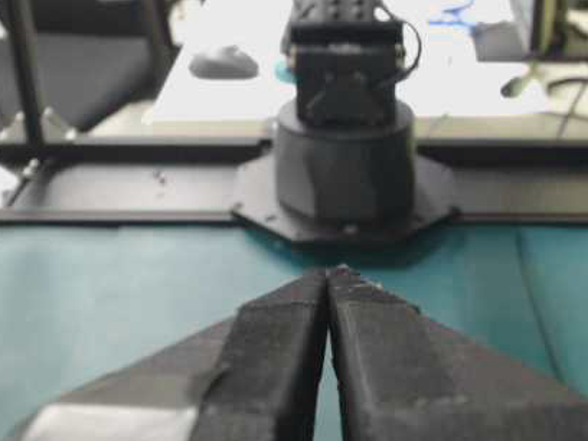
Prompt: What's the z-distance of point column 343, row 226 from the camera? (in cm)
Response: Roughly 77.6 centimeters.

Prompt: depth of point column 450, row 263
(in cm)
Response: Its depth is about 75.9 centimeters.

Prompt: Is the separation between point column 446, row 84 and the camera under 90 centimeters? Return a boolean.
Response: false

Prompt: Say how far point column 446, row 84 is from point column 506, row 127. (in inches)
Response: Roughly 5.1 inches in a straight line.

